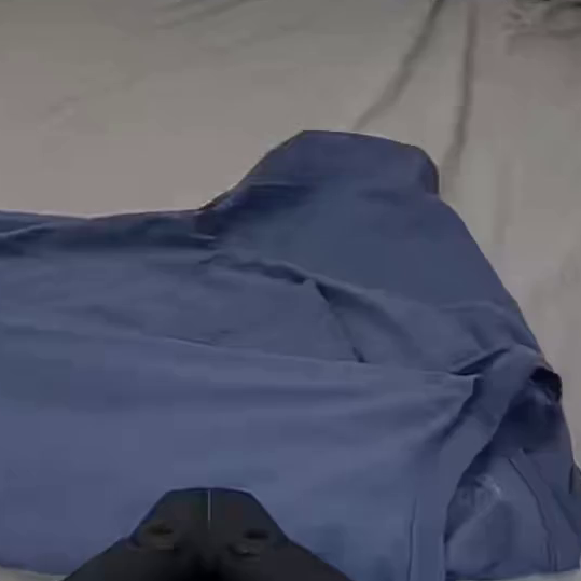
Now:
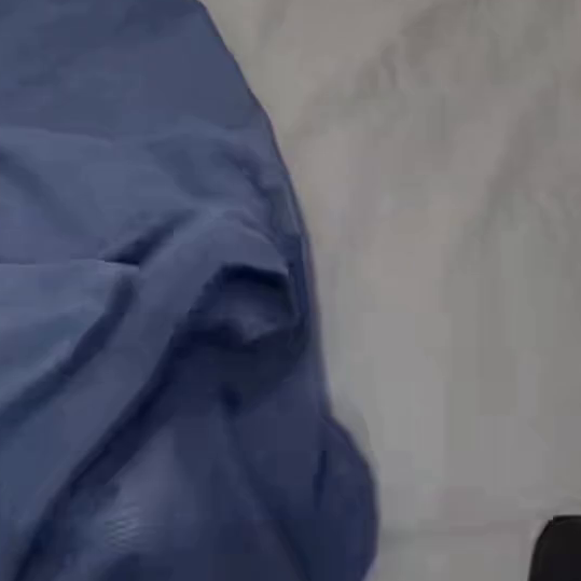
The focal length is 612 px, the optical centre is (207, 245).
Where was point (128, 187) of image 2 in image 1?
[438, 327]
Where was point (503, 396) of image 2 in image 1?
out of view
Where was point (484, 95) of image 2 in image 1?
out of view
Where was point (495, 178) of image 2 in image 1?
out of view
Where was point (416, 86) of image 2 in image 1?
out of view
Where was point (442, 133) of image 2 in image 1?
out of view
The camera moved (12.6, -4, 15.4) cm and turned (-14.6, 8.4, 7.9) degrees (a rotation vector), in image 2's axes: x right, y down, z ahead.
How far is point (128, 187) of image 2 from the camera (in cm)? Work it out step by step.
In image 1: (438, 327)
Lens distortion: too large to triangulate
Depth ≈ 24.7 cm
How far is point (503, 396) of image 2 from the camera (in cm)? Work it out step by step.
In image 1: out of view, so can't triangulate
Depth ≈ 19.1 cm
